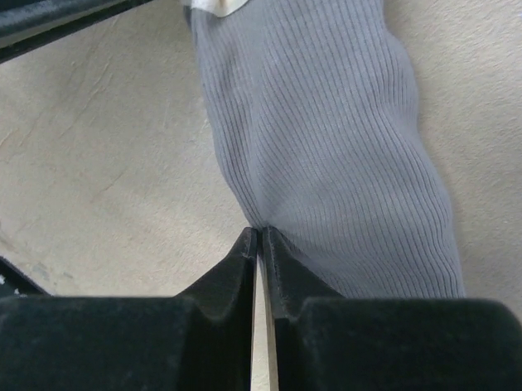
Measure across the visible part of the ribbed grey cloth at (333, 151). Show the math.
Physical span: about 7.1 cm
Endpoints: (226, 180), (416, 129)
Span in the image = sqrt((416 - 226)^2 + (180 - 129)^2) = 197 px
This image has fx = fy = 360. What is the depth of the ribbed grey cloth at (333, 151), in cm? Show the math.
Depth = focal length * physical span / span in the image = 360 * 7.1 / 197 = 13.0 cm
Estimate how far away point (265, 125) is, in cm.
13.2
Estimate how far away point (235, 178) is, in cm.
14.3
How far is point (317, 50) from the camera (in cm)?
11.9
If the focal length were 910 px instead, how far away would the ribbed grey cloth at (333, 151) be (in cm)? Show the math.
Depth = focal length * physical span / span in the image = 910 * 7.1 / 197 = 32.8 cm
